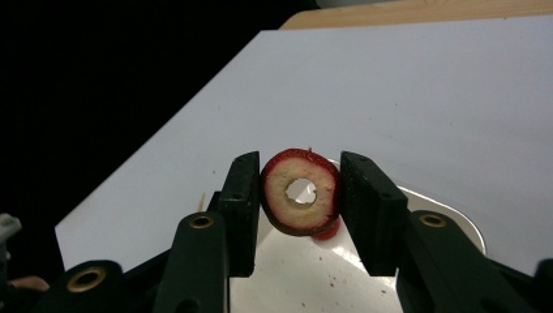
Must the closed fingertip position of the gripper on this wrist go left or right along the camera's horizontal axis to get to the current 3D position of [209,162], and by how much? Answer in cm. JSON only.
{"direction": "left", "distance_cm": 9.5}

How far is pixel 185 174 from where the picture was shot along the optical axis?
374 mm

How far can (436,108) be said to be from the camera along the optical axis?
9.85 inches

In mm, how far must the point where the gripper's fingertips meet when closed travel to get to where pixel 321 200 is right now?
31

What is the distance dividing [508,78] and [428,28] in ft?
0.418

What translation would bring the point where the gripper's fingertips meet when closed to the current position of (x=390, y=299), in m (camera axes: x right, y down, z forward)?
(0.061, 0.081, 0.060)

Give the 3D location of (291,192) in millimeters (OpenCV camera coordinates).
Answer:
(14, 33, 257)

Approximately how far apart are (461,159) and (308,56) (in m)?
0.273

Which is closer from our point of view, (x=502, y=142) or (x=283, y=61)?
(x=502, y=142)

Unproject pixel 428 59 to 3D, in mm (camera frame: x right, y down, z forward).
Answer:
(160, -102, 295)

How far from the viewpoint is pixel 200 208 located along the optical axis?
0.317m

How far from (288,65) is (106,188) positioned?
1.155 feet

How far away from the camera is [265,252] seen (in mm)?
237

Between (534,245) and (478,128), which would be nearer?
(534,245)

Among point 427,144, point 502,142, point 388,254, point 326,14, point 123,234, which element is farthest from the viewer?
point 326,14

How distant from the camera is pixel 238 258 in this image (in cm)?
6.9

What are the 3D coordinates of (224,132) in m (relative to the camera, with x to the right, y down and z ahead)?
(-0.071, -0.033, 0.395)

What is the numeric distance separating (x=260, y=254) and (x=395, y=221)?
0.190m

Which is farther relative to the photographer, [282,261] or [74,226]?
[74,226]

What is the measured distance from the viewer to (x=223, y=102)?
456 mm

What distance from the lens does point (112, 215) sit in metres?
0.394

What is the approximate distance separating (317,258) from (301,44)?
35.3 centimetres

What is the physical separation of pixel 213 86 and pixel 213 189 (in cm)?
25.7

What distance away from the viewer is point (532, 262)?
0.509 ft

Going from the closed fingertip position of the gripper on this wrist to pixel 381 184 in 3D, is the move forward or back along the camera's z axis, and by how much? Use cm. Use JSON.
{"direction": "back", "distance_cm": 4.1}

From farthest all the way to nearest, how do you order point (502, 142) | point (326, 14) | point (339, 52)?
point (326, 14) → point (339, 52) → point (502, 142)

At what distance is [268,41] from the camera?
536 millimetres
